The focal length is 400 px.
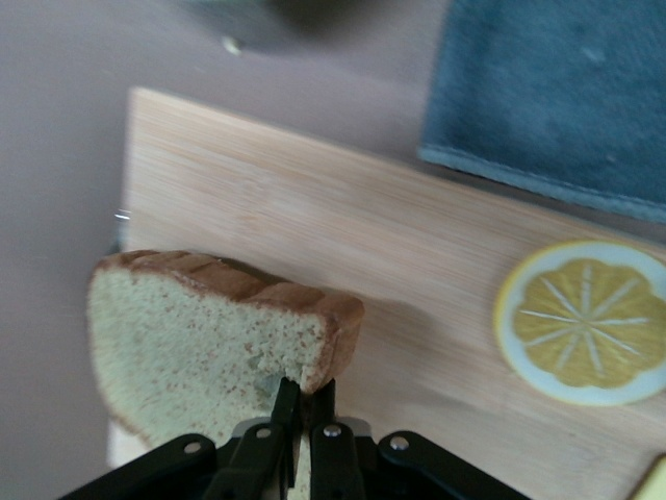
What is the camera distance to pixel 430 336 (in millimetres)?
158

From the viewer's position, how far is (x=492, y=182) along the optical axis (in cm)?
14.2

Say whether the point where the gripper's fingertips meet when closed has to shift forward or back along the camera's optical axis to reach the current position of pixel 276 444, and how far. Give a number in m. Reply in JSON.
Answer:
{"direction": "back", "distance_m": 0.052}

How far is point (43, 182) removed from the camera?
23.4cm

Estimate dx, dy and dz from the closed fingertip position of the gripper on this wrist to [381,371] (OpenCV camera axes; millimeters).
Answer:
(30, -9, 6)

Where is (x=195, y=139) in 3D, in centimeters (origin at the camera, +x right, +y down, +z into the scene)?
(-6.2, -4.9, 17.6)

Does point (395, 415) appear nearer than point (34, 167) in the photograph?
Yes

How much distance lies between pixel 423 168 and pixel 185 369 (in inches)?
5.17

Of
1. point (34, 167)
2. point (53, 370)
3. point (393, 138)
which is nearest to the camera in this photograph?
point (393, 138)

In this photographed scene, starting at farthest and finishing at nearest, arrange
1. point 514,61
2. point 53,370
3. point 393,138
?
1. point 53,370
2. point 393,138
3. point 514,61

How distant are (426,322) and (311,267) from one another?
5.2 centimetres

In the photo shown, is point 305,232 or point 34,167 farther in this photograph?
point 34,167

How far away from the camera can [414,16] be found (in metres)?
0.142

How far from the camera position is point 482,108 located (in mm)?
136

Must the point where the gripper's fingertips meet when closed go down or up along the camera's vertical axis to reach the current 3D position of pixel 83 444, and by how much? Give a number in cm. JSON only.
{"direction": "down", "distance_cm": 7.9}

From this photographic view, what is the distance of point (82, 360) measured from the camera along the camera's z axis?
263mm

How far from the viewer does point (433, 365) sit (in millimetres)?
160

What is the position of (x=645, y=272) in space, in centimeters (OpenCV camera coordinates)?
(9.6, 0.6, 12.4)

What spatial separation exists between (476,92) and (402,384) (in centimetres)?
11.6

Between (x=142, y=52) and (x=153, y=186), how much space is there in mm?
62

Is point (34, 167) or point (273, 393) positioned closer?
point (273, 393)

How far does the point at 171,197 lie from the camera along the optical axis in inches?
7.41

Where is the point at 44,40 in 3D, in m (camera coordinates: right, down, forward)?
(-0.150, -0.109, 0.206)

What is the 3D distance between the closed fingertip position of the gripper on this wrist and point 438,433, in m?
0.057

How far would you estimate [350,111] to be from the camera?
0.158 m

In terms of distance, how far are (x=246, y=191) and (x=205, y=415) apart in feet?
0.327

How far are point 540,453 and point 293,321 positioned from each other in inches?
4.24
